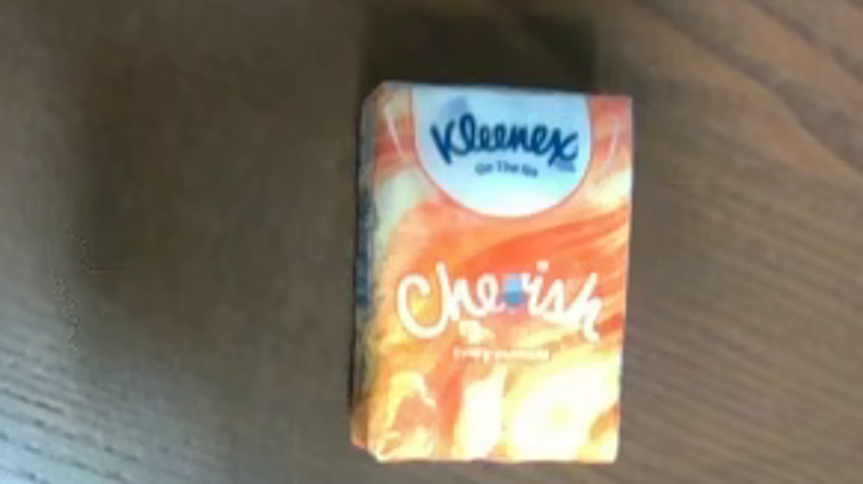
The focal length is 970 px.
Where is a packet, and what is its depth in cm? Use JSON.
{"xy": [493, 164], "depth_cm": 18.7}
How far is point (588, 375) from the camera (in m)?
0.19
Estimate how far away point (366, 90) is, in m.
0.21
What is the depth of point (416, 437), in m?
0.19
